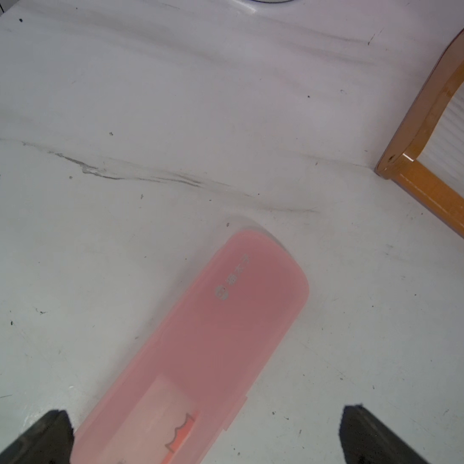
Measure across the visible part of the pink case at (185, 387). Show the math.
Real span ≈ 8.1 cm
Opposite edges: (138, 353), (231, 421)
Span in pixels = √((231 − 138)² + (421 − 353)²) = 115 px
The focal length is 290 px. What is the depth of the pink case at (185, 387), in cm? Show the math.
Depth = focal length × real span / span in pixels = 290 × 8.1 / 115 = 20.4 cm
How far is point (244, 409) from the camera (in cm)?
20.9
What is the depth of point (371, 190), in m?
0.253
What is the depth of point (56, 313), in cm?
20.1
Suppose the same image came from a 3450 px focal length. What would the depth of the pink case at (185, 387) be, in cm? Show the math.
Depth = focal length × real span / span in pixels = 3450 × 8.1 / 115 = 243.0 cm
